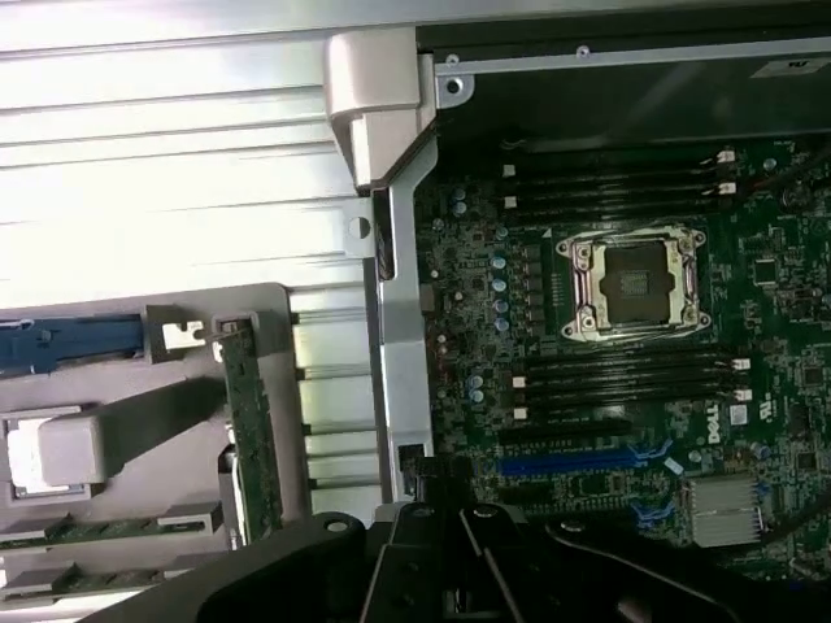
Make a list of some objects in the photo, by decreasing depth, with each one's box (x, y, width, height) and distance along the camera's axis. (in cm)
- blue plastic part: [631, 500, 44, 28]; 34.9 cm
- blue plastic part: [499, 440, 174, 36]; 34.6 cm
- green computer motherboard: [417, 138, 414, 442]; 34.6 cm
- silver CPU processor: [556, 226, 156, 117]; 34.4 cm
- green RAM module: [0, 515, 208, 37]; 34.1 cm
- green RAM module: [0, 565, 165, 42]; 33.4 cm
- green RAM module: [218, 319, 64, 224]; 30.5 cm
- blue plastic part: [0, 315, 144, 61]; 22.2 cm

